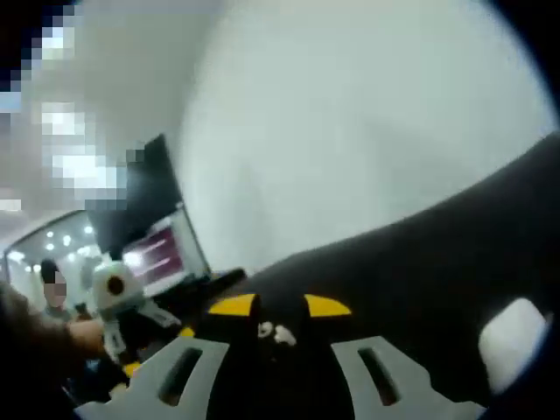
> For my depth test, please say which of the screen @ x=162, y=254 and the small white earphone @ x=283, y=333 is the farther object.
screen
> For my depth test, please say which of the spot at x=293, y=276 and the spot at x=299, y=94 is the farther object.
spot at x=299, y=94
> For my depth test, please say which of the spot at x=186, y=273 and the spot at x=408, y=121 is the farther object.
spot at x=186, y=273
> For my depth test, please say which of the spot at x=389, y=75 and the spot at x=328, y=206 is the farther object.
spot at x=328, y=206
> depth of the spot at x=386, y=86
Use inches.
13.4
